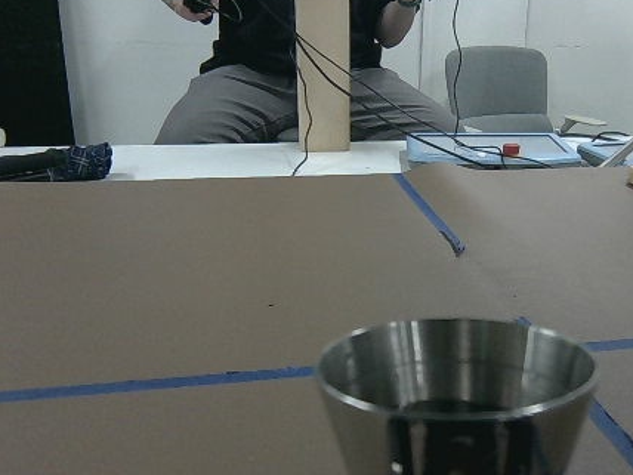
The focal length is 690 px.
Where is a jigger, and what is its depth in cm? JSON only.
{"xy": [444, 386], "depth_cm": 18.7}
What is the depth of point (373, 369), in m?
0.185
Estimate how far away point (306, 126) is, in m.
1.304
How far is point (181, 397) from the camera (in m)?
0.325
